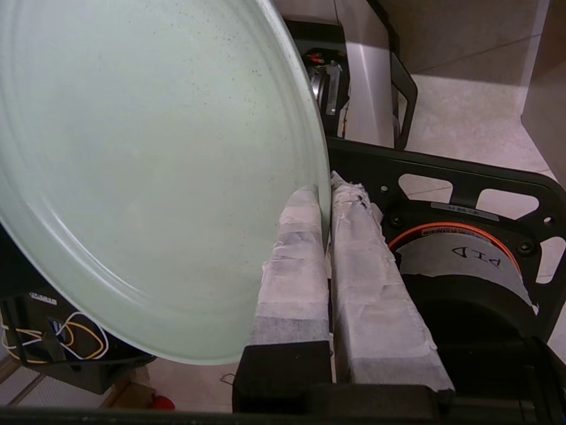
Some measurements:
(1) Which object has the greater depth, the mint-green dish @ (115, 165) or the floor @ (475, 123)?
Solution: the floor
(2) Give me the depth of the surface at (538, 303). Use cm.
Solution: around 25.7 cm
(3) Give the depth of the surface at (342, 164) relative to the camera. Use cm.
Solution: around 27.2 cm
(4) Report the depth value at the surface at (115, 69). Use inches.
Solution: around 6.4 in
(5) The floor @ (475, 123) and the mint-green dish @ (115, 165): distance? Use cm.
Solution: around 89.5 cm
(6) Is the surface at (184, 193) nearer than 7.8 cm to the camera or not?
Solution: no
